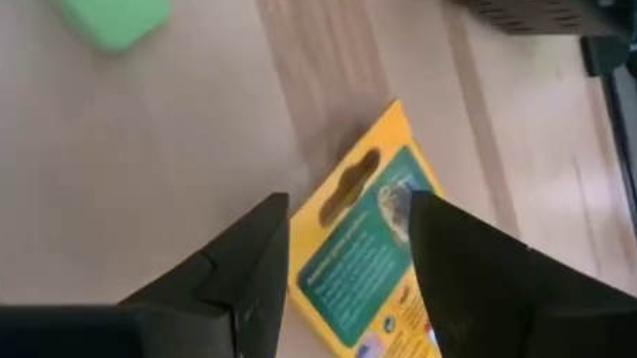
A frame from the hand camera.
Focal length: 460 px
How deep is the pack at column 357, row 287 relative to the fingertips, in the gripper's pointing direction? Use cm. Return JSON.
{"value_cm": 2.1}

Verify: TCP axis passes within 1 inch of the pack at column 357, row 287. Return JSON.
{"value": false}

